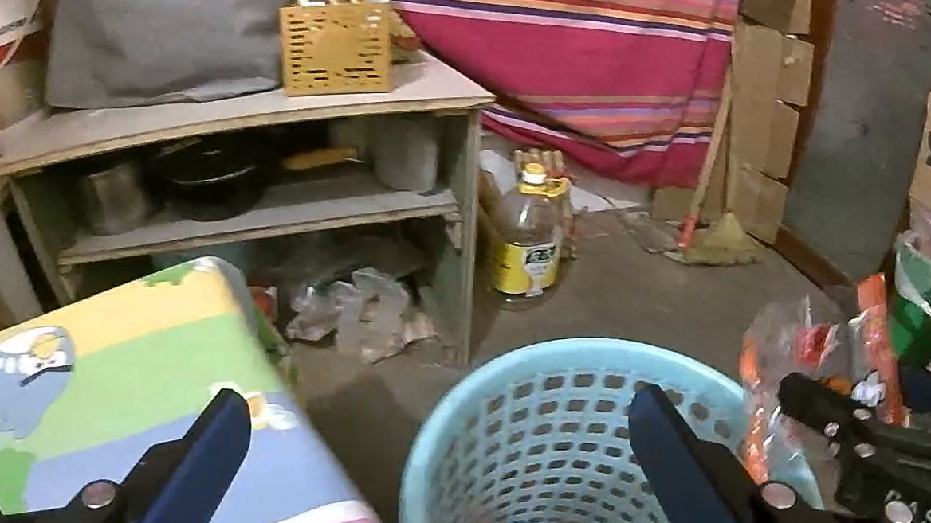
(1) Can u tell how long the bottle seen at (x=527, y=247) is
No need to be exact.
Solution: approximately 0.33 metres
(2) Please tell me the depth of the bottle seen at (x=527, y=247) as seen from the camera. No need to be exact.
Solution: approximately 1.04 metres
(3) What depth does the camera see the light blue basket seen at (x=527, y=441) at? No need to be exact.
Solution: approximately 0.35 metres
